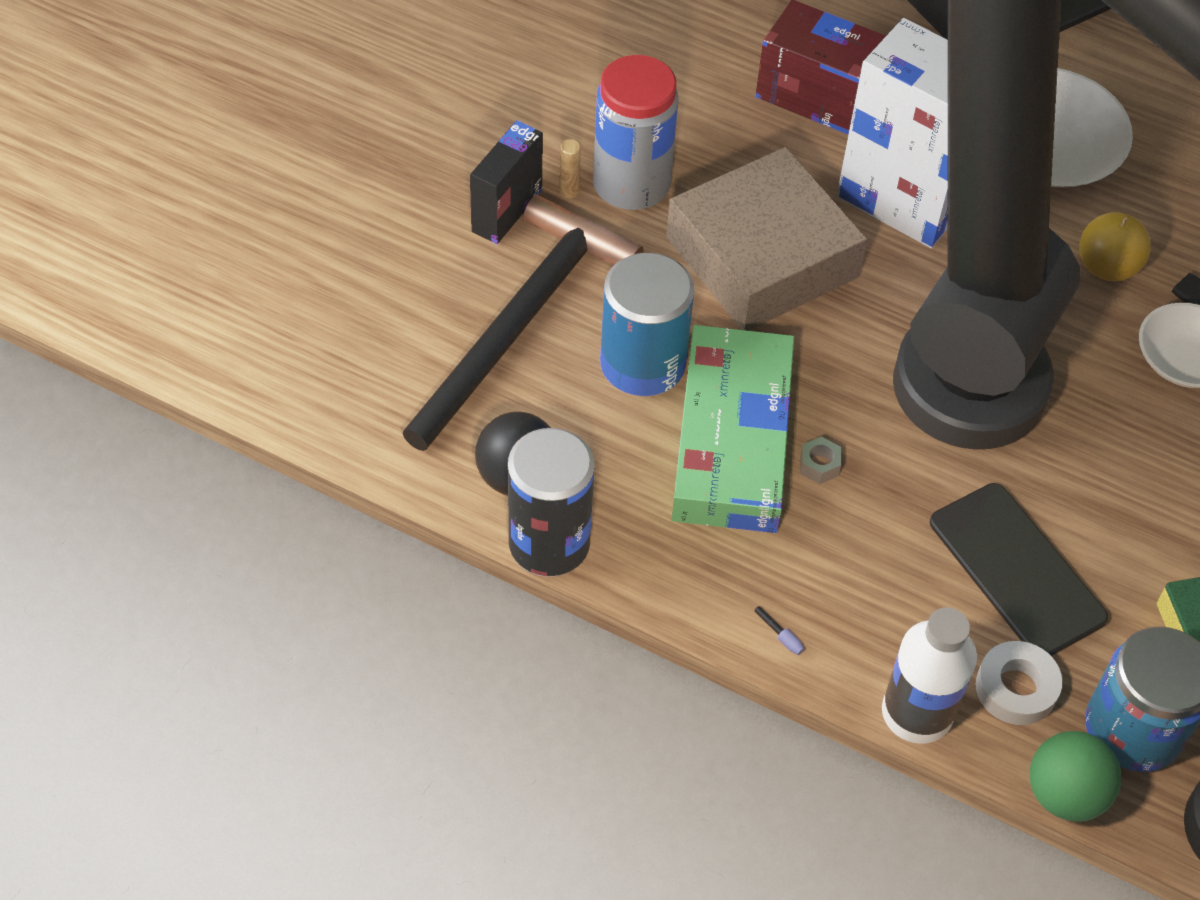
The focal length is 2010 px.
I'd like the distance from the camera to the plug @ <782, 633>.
Roughly 1.58 metres.

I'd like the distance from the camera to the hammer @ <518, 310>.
Roughly 1.73 metres.

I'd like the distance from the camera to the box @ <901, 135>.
Roughly 1.74 metres.

